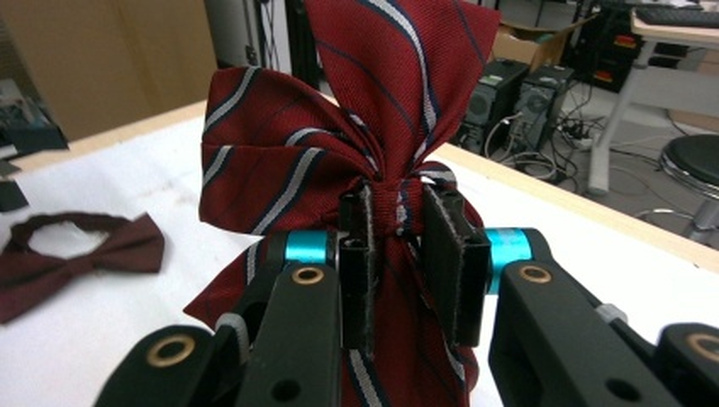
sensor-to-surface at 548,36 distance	89.0 in.
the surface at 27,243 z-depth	13.1 in.
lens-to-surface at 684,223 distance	51.4 in.
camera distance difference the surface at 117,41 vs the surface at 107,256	48.6 in.
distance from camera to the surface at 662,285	12.1 in.
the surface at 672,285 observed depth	12.2 in.
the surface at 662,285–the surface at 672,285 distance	0.4 in.
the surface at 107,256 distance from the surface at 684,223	66.8 in.
